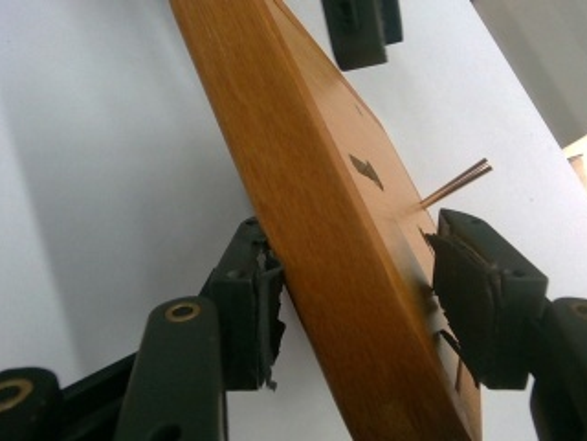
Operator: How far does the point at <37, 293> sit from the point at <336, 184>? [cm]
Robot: 11.8 cm
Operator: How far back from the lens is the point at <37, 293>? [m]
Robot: 0.141 m
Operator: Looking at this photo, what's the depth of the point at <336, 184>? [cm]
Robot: 7.7 cm
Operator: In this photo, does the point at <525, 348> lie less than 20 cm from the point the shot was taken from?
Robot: yes
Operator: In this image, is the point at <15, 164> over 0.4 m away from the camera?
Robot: no
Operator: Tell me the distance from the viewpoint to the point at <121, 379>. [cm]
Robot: 6.7 cm
